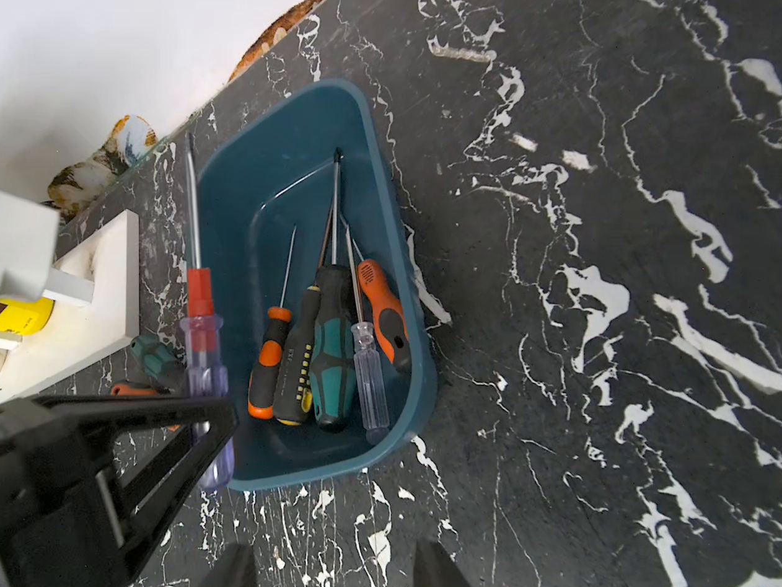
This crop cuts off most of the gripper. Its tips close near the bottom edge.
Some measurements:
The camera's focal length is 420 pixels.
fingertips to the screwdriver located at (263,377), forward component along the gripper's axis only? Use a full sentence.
The axial distance from the jaws to the screwdriver located at (263,377) is 7.8 inches.
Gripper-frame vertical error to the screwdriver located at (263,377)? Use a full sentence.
For the arm to point straight at the screwdriver located at (263,377), its up/down shift in the end effector's frame is 3.2 inches down.
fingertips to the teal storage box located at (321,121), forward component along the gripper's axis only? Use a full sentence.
The axial distance from the jaws to the teal storage box located at (321,121) is 11.5 inches.
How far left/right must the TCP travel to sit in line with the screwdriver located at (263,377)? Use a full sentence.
Seen from the wrist camera, the screwdriver located at (263,377) is offset from the fingertips by 2.2 inches left.
